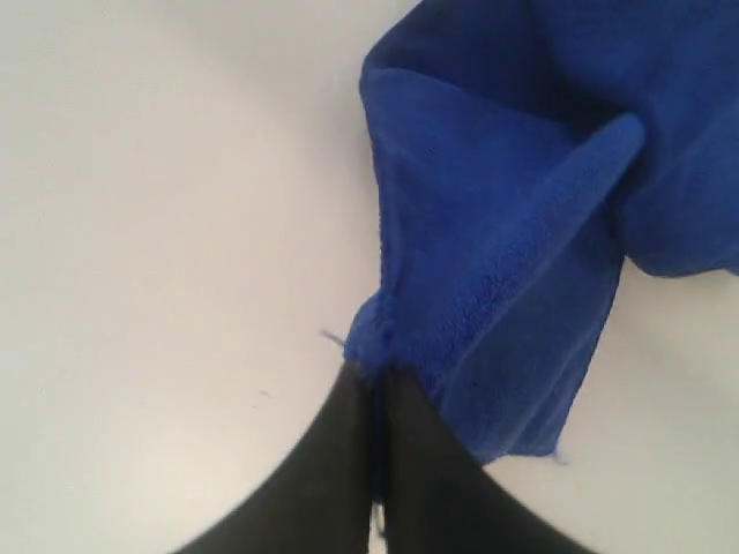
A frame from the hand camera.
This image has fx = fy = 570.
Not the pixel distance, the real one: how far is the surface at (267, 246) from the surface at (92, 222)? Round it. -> 11 centimeters
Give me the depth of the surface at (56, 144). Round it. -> 38 centimeters
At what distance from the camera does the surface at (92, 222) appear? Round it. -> 37 centimeters
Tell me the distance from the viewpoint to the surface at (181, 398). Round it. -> 36 centimeters
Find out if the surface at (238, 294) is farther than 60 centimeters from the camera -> no
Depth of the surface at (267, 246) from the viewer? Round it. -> 37 centimeters
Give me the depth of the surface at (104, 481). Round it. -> 35 centimeters
